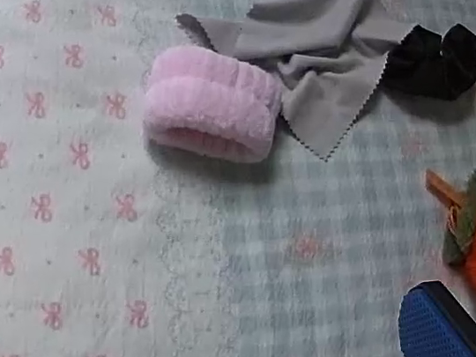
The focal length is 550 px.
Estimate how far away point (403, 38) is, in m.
0.355
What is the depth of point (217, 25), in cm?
34.3
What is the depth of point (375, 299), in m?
0.305
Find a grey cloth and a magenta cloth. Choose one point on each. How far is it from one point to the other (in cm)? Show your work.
Grey cloth: pixel (328, 40), depth ≈ 34.8 cm
Magenta cloth: pixel (210, 104), depth ≈ 28.6 cm
Difference in the image plane ≈ 9.5 cm
Depth difference = 34.8 - 28.6 = 6.2 cm
Total distance = √(difference in the image plane² + depth difference²) = √(9.5² + 6.2²) = 11.3 cm
